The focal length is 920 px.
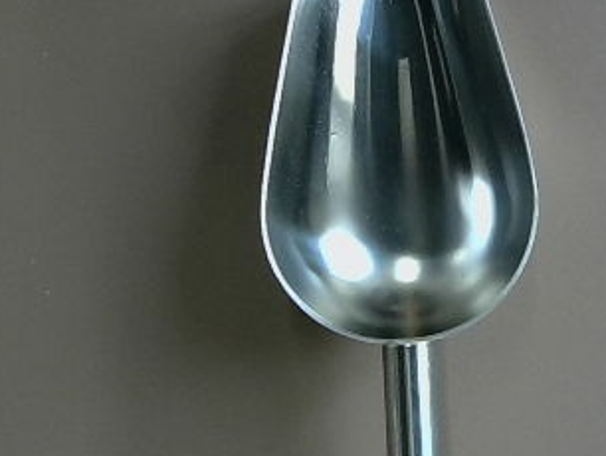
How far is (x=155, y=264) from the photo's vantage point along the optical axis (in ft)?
1.23

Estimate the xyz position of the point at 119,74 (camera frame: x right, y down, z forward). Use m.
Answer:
(-0.072, -0.061, 0.371)

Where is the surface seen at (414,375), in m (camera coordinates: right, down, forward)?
(0.041, 0.053, 0.334)

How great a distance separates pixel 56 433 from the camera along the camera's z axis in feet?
1.26

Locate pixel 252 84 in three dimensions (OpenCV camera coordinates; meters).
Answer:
(-0.020, -0.056, 0.362)

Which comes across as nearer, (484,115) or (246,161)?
(484,115)

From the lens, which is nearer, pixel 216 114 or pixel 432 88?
pixel 432 88

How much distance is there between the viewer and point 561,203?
344 millimetres

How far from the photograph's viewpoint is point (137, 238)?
375mm

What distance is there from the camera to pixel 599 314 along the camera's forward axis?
1.131ft

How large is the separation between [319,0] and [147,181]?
0.10m

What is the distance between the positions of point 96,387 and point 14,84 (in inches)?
4.88

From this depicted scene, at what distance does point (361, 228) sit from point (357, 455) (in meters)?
0.10

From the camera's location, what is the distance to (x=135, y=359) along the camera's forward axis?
378mm

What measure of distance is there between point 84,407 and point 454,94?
0.630 feet

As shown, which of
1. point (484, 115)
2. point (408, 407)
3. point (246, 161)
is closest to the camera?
point (484, 115)

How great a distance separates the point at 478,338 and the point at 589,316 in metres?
0.04

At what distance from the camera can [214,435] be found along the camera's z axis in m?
0.38

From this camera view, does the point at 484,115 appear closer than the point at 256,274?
Yes

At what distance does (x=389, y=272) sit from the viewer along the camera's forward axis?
318 millimetres

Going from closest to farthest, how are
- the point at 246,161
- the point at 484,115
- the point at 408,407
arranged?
the point at 484,115 < the point at 408,407 < the point at 246,161

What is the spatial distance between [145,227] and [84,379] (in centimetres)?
6.5

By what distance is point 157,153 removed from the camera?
1.216 feet
